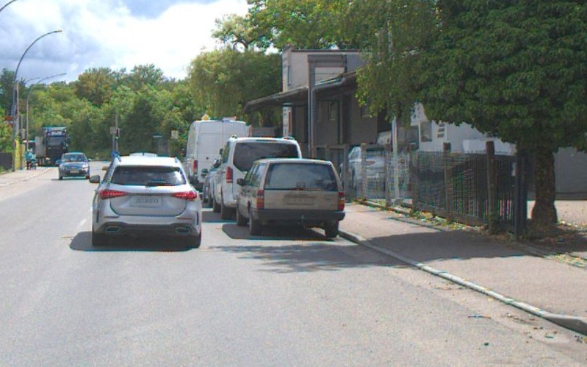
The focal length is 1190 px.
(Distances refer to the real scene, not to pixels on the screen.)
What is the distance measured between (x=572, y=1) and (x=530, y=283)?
7678mm

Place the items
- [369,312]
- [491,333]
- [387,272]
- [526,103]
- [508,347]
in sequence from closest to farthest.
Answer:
[508,347] < [491,333] < [369,312] < [387,272] < [526,103]

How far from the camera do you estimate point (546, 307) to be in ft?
41.0

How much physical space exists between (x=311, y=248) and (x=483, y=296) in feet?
21.9

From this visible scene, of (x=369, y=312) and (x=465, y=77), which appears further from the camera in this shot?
(x=465, y=77)

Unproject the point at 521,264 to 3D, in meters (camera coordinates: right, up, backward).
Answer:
(3.11, -1.06, -16.81)

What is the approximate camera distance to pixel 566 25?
19.5 m

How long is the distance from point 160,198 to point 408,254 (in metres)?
3.96

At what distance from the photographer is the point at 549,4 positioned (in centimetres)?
1968

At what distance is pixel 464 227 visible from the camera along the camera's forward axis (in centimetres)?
2310

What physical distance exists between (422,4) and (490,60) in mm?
1701

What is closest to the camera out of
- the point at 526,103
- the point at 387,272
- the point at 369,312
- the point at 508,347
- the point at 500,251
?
the point at 508,347

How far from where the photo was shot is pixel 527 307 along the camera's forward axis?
41.7 ft

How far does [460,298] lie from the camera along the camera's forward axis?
13.4m

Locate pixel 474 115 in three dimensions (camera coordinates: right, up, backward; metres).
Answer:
(2.93, 1.05, -19.80)

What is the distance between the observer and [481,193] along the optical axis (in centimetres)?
2288

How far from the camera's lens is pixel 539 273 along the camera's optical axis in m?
15.7

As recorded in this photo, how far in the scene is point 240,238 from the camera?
2176 centimetres

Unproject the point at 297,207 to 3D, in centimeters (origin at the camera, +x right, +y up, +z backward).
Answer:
(8, -42, -2225)

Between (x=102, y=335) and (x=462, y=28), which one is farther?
(x=462, y=28)

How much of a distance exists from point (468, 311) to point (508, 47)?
317 inches

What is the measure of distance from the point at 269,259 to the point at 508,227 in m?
5.55
